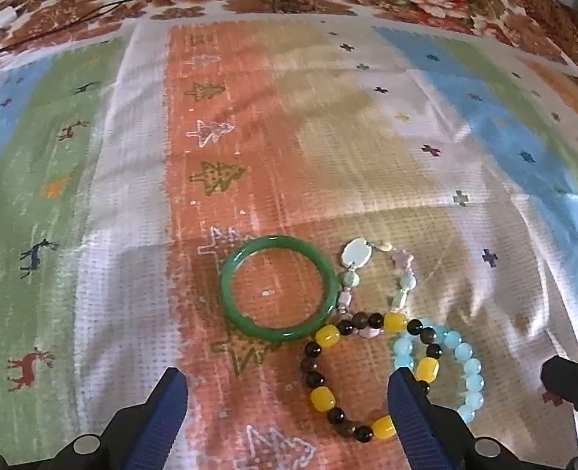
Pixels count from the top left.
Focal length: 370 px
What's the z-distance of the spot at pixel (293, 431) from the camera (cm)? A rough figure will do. 17 centimetres or so.
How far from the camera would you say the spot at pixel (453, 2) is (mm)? The spot at pixel (453, 2) sits about 649 millimetres away.
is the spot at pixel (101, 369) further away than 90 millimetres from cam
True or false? true
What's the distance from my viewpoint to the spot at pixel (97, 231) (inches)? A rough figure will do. Maybe 9 inches.
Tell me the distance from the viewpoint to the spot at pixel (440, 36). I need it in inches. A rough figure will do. About 22 inches.
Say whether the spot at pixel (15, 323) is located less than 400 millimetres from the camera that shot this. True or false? true
